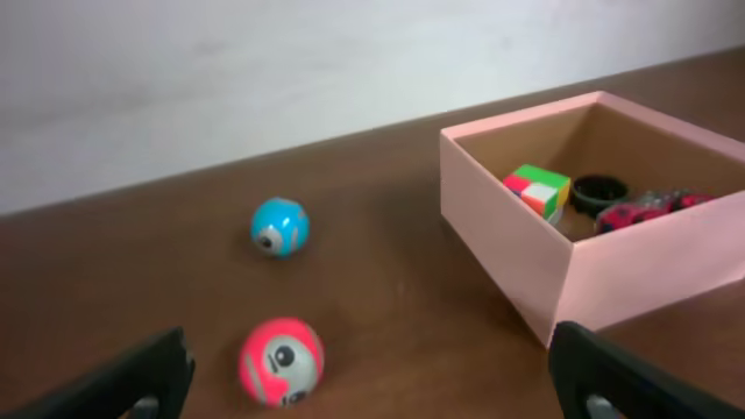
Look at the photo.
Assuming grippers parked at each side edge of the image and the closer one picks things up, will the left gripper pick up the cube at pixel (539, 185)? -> No
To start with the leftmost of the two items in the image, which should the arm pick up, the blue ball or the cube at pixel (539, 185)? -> The blue ball
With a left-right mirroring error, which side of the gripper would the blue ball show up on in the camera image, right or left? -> Right
